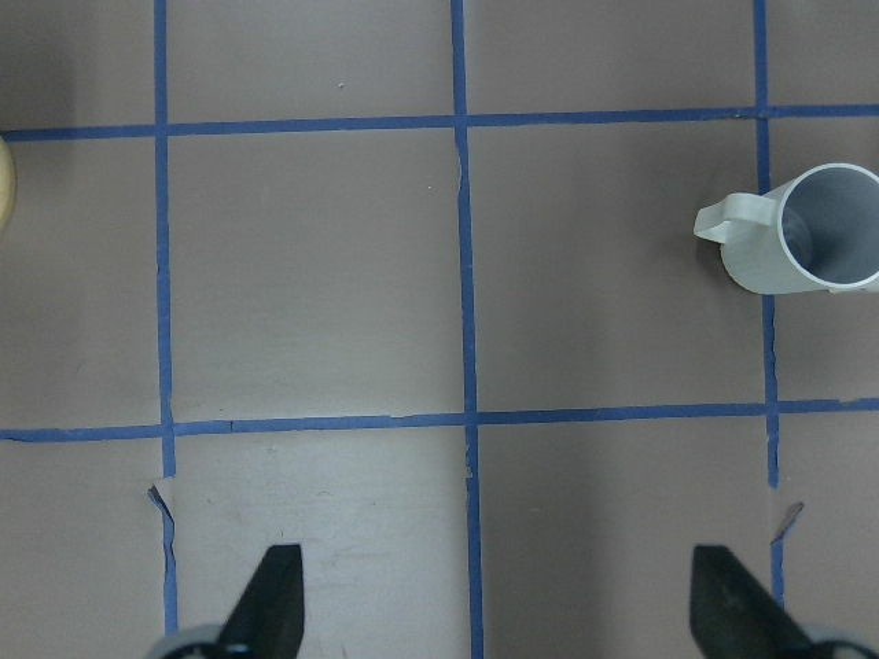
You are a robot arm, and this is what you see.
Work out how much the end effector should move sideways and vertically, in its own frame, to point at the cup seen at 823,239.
275 mm to the right, 91 mm up
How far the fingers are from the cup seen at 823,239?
447 mm
